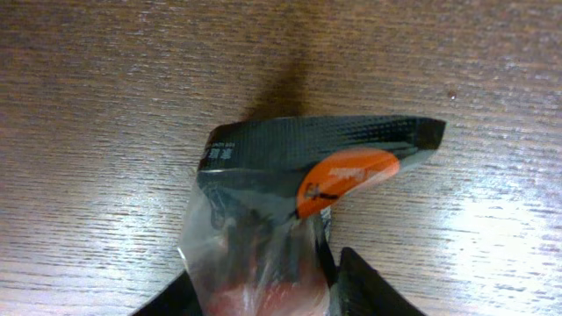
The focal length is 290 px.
1. How far does the spot at column 195, row 61 lie from the point of view of this shot?
[A] 14.2 centimeters
[B] 5.2 centimeters
[C] 8.6 centimeters
C
2. How far from the spot at column 443, row 271 is the spot at column 195, row 61?
[A] 23.5 centimeters
[B] 2.6 centimeters
[C] 11.3 centimeters
[D] 5.4 centimeters
C
3. Find the distance between the spot at column 350, row 283 and the camera.
[A] 13.4 centimeters
[B] 7.5 centimeters
B
4. Quick one: depth of the spot at column 97, row 227?
[A] 7.7 centimeters
[B] 18.0 centimeters
[C] 11.8 centimeters
C
5. What's the range from the camera to the spot at column 171, row 294?
[A] 6.2 centimeters
[B] 4.1 centimeters
A
